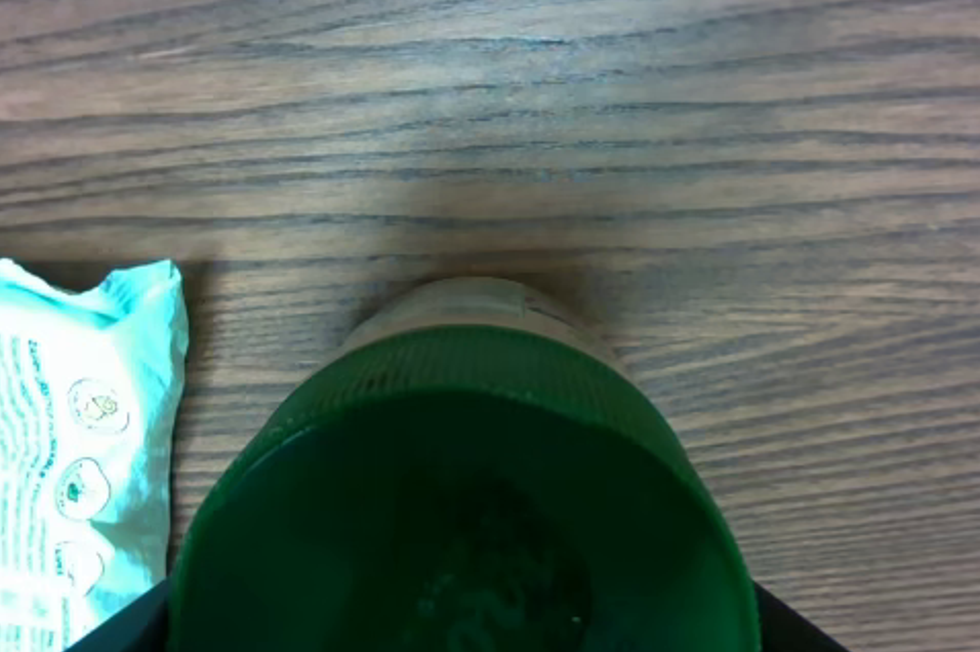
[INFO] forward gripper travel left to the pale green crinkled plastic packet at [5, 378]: 1.6 inches
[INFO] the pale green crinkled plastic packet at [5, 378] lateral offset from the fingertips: 3.5 inches left
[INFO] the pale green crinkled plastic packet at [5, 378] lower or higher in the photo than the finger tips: higher
